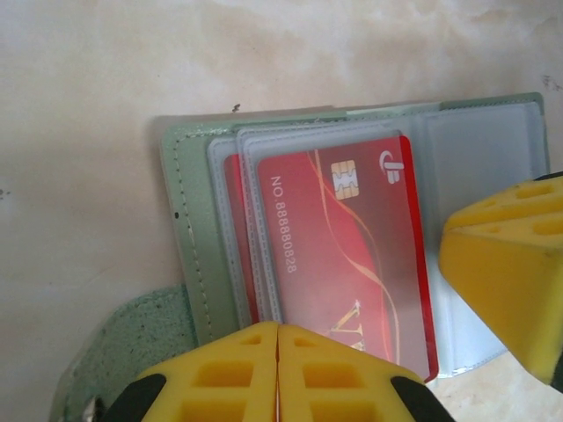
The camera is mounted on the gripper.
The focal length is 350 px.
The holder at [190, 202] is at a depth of 0.093 m.
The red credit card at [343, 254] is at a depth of 0.104 m.
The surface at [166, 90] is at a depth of 0.091 m.
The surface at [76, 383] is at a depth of 0.084 m.
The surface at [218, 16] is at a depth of 0.096 m.
